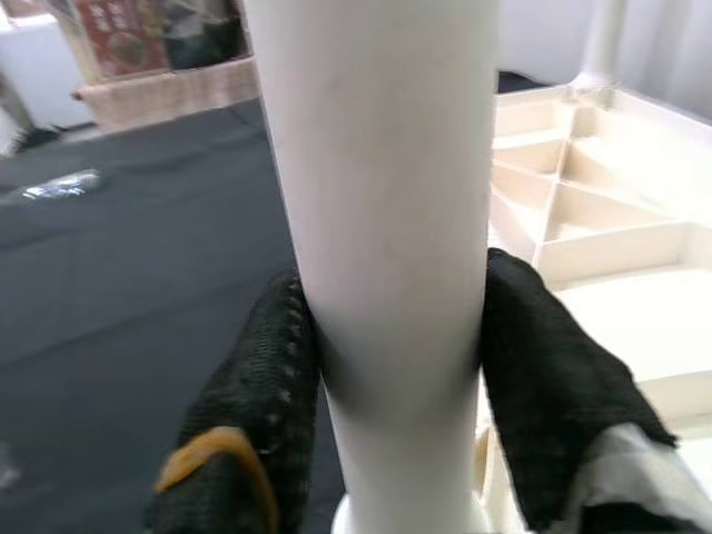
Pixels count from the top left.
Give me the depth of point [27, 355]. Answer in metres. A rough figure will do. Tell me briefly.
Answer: From the lens, point [27, 355] is about 0.31 metres away.
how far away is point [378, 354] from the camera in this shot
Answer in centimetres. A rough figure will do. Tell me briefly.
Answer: Measured from the camera, point [378, 354] is 7 centimetres away.
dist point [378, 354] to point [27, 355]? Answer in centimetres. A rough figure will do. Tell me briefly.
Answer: The vector from point [378, 354] to point [27, 355] has a length of 33 centimetres.
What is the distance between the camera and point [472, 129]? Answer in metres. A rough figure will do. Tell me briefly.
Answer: The range from the camera to point [472, 129] is 0.06 metres.
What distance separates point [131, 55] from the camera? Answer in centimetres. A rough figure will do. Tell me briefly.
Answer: The distance from the camera to point [131, 55] is 110 centimetres.
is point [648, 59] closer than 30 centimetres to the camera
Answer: nope
